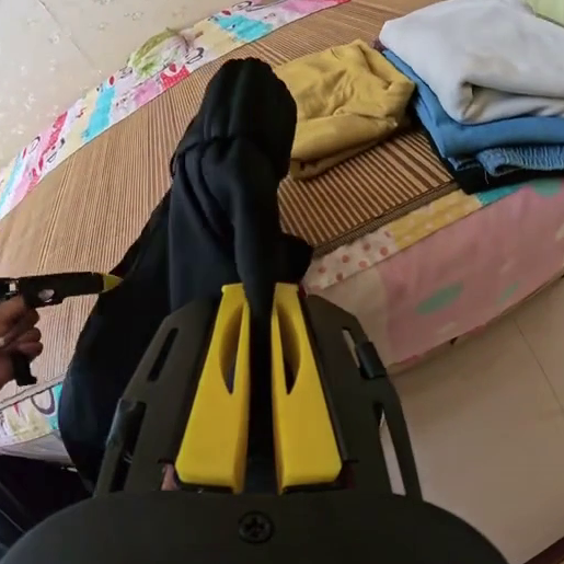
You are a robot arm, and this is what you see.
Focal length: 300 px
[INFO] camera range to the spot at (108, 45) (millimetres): 1108
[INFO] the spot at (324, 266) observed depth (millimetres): 329
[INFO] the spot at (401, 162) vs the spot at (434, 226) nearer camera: spot at (434, 226)
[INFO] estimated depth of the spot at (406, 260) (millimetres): 313
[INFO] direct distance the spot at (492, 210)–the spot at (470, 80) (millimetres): 146
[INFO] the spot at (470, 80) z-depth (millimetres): 259
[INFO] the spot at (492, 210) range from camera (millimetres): 297
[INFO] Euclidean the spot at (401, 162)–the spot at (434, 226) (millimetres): 106
